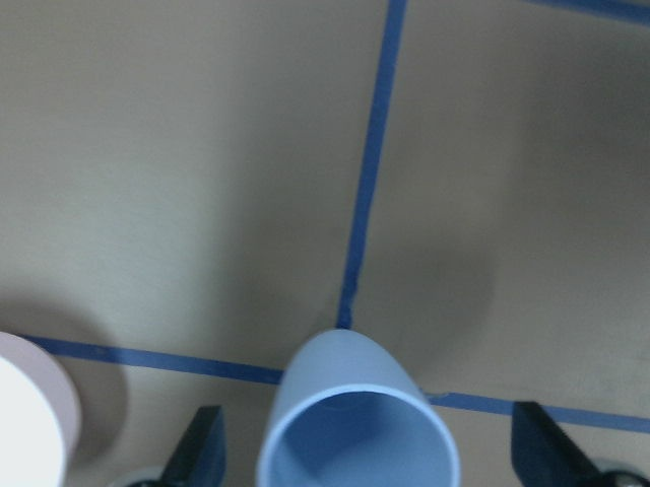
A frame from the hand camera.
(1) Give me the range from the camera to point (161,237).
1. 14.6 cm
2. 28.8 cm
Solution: 2
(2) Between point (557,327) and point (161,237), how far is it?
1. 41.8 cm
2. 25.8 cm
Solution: 2
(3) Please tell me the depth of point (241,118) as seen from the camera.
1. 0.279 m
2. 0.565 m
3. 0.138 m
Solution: 1
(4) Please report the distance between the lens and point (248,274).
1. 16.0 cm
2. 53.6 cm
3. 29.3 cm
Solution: 3
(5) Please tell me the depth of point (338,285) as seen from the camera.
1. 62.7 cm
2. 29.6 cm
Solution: 2
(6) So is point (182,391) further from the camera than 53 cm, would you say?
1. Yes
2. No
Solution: 2
